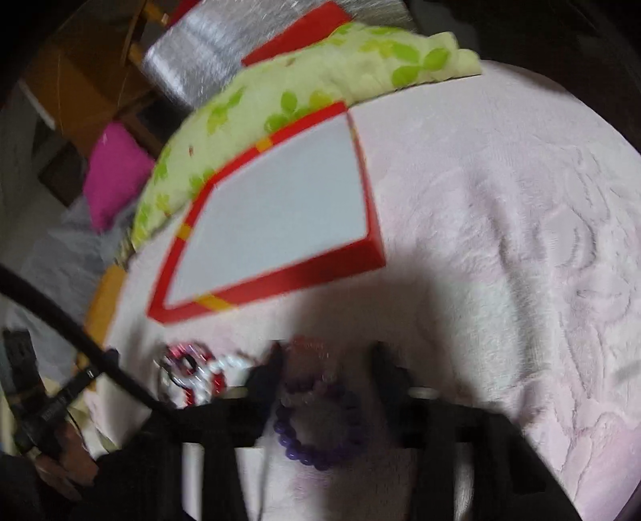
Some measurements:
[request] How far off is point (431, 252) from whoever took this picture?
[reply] About 14.1 cm
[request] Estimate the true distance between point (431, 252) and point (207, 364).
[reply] About 18.3 cm
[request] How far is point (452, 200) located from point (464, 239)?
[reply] About 3.8 cm
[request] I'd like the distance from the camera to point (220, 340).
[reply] About 19.2 cm
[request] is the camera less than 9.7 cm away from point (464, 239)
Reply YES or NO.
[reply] NO
